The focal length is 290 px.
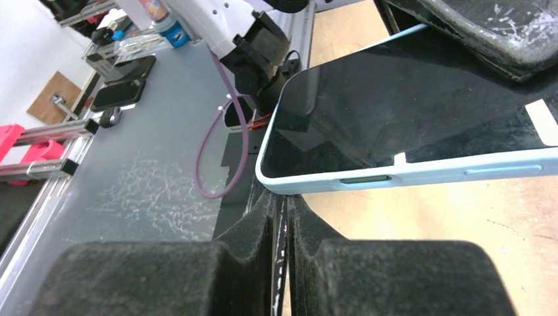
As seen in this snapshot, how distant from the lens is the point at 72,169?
1.992 feet

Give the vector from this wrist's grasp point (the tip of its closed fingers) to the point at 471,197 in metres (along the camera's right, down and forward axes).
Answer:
(0.209, 0.024, 0.165)

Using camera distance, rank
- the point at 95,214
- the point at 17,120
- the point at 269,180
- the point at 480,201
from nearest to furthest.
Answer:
the point at 269,180 → the point at 480,201 → the point at 95,214 → the point at 17,120

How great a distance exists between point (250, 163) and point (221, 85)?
213 millimetres

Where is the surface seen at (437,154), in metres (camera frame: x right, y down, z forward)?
(0.051, -0.003, 0.096)

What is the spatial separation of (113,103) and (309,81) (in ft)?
2.221

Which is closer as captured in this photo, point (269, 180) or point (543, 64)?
point (543, 64)

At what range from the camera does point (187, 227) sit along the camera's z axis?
0.431 metres

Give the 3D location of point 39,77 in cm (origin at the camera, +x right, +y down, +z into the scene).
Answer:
(-205.4, -71.7, 237.0)

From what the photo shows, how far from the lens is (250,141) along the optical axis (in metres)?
0.465

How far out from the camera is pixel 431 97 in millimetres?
107

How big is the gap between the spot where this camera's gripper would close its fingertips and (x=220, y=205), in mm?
296

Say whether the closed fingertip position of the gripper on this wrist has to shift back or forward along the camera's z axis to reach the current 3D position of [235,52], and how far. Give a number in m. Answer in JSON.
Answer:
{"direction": "forward", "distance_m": 0.211}

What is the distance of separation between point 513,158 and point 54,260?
65.5 cm

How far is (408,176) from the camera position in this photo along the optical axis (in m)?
0.101

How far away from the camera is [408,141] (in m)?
0.104

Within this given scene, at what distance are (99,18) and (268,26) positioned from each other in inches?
52.26

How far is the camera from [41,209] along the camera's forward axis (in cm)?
59.2

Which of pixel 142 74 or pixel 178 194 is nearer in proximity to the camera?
pixel 178 194

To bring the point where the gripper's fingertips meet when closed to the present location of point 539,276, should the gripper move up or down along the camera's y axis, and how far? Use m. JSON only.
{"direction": "down", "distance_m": 0.090}

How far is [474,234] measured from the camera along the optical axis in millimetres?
296

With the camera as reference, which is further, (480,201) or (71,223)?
(71,223)

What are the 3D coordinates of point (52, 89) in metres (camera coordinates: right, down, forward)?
(-2.020, -0.636, 2.463)

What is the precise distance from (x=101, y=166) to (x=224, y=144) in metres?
0.296

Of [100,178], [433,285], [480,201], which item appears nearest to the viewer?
[433,285]

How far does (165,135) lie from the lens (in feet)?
1.837
